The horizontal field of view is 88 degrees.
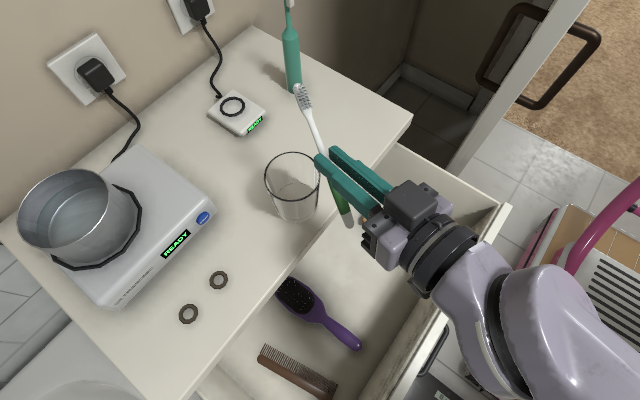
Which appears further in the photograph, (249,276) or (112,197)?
(249,276)

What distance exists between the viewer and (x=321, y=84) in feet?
2.157

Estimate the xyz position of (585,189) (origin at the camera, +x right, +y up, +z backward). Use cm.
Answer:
(123.5, 4.9, -153.7)

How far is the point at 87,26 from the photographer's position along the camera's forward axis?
0.480 m

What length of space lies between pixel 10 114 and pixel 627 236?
1.783m

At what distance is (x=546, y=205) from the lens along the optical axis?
4.932ft

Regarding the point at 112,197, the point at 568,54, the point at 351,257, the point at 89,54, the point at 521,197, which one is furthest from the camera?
the point at 568,54

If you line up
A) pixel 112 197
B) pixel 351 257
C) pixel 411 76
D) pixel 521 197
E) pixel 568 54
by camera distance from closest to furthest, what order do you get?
pixel 112 197
pixel 351 257
pixel 521 197
pixel 411 76
pixel 568 54

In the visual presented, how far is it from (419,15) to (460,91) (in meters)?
0.421

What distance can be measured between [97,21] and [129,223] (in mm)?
305

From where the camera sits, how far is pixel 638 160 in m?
1.604

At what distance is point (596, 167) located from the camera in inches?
62.52

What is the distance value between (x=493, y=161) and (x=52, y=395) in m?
1.791

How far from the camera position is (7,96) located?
450 mm

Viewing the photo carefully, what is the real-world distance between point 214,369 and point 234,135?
1.484 feet

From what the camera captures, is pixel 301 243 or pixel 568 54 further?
pixel 568 54

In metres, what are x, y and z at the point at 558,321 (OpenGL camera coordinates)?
(0.154, -0.079, -0.214)

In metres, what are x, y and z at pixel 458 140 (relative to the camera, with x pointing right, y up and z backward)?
(0.696, 0.299, -1.661)

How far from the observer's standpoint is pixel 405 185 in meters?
0.295

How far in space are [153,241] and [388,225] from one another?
0.333 metres

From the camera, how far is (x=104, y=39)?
50.9 cm

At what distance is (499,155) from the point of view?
1621 millimetres

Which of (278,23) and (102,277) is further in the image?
(278,23)
